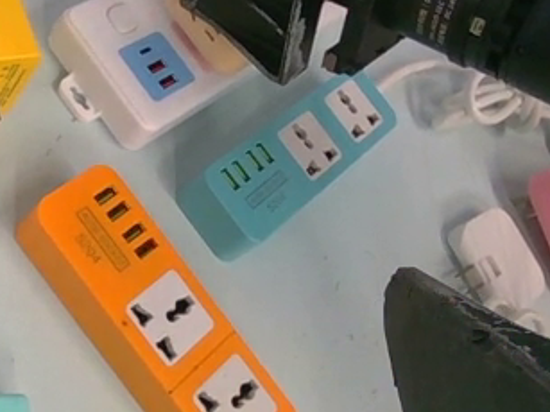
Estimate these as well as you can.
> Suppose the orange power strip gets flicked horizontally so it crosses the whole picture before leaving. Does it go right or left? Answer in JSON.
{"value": "right"}
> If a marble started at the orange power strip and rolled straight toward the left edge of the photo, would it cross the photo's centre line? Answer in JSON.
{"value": "no"}
